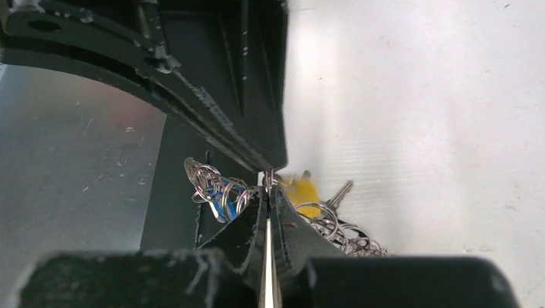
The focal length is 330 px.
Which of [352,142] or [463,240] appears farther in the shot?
[352,142]

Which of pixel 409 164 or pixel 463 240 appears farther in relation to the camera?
pixel 409 164

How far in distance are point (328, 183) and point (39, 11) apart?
10.93 inches

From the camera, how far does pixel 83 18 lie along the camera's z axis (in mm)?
95

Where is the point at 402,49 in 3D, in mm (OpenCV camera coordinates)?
(146, -118, 370)

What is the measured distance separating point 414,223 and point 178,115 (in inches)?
9.34

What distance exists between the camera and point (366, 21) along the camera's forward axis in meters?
0.399

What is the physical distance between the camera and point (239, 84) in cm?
14.6

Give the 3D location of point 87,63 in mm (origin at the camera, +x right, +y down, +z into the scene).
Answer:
(-69, -34, 123)

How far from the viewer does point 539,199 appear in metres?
0.277

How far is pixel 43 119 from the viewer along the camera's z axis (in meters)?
0.477

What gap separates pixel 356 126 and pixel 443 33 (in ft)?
0.486

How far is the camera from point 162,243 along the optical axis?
1.147ft

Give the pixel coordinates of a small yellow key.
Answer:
(302, 191)

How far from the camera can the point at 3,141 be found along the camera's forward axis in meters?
0.480

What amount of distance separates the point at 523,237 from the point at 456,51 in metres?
0.197

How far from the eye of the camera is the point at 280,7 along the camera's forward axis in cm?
14.3

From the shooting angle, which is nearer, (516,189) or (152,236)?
(516,189)
